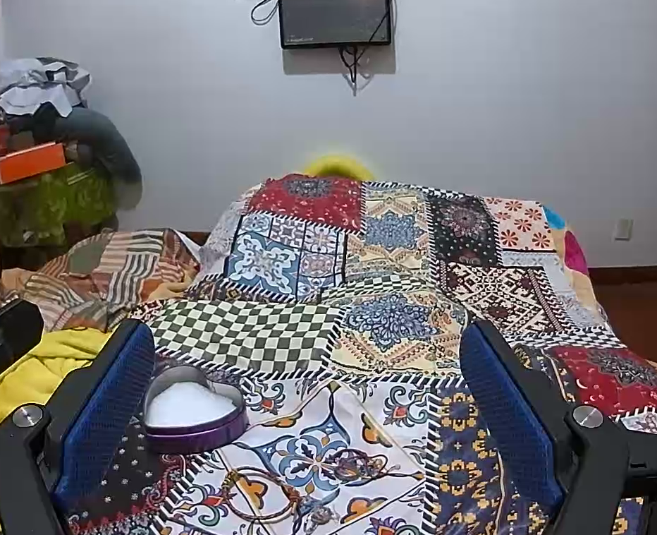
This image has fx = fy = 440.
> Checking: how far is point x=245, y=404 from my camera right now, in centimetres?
approximately 39.4 centimetres
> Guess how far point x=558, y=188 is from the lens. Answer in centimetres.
approximately 154.0 centimetres
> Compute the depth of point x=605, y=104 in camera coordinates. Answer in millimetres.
approximately 1354 millimetres
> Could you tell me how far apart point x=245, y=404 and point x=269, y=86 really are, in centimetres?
approximately 139.5 centimetres
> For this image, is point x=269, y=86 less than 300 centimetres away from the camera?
yes
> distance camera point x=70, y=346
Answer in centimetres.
approximately 55.3 centimetres
